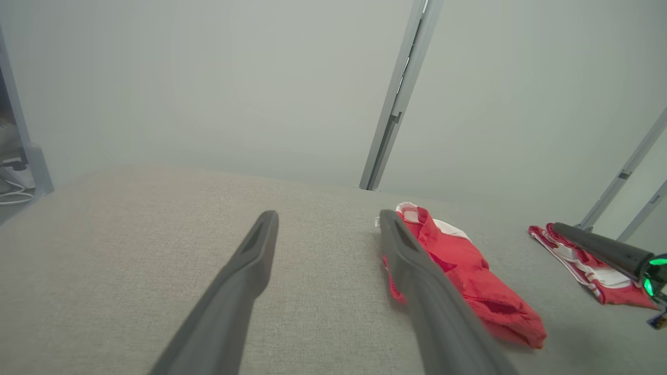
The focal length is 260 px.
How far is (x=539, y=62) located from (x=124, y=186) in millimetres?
1036

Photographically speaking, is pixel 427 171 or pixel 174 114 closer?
pixel 174 114

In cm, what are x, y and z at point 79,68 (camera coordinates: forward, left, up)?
(57.2, 58.8, 26.5)

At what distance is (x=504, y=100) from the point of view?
0.761 metres

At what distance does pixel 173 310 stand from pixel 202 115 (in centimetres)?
56.5

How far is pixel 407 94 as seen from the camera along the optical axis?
728mm

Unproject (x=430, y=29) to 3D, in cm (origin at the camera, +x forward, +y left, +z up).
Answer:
(65.2, -25.3, 39.0)

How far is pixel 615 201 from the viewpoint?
93.4cm

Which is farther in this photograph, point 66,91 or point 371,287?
point 66,91

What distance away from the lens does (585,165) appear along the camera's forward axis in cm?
88.5

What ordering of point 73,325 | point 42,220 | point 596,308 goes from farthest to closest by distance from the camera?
point 596,308 → point 42,220 → point 73,325

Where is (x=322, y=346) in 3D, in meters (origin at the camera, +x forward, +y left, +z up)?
(0.223, 0.008, -0.144)

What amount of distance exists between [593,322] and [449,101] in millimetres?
602

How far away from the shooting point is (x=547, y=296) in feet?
1.116

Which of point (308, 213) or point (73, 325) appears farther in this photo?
point (308, 213)

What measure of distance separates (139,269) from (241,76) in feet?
1.710

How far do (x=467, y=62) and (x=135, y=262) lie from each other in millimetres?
836

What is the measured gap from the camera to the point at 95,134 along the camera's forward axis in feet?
2.150

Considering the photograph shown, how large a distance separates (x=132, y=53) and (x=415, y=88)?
2.323 ft

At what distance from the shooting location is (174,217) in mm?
335

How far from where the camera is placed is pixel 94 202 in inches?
13.24

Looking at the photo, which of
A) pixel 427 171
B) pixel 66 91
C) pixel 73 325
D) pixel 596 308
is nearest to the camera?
pixel 73 325

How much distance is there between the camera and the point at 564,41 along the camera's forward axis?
0.695 m
